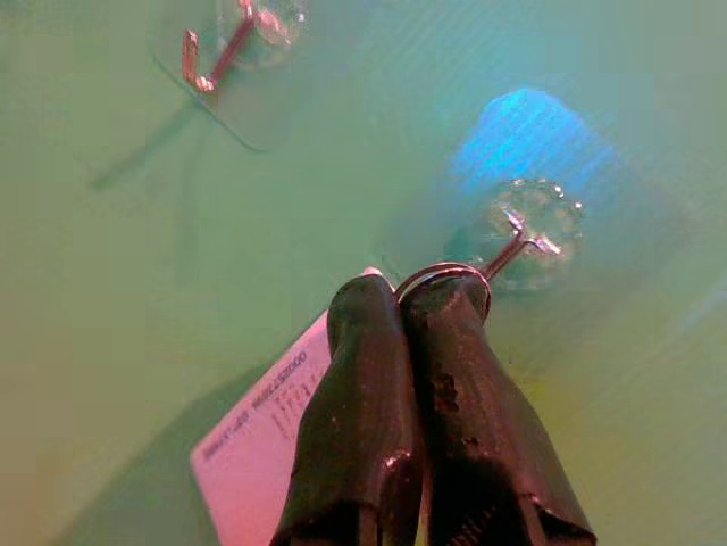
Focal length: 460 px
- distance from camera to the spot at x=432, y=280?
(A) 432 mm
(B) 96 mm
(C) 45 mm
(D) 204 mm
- B
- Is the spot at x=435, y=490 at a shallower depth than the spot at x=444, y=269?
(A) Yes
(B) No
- A
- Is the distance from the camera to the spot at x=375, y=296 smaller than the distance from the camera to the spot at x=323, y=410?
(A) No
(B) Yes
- A
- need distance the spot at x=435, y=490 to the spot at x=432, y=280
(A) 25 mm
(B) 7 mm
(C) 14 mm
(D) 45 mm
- D
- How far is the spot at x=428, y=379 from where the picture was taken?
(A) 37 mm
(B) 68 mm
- B
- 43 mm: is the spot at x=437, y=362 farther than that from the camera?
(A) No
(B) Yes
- B
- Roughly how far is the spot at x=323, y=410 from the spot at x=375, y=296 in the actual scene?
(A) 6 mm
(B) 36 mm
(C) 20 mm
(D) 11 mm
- B
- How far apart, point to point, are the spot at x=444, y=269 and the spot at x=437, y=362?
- 31 mm
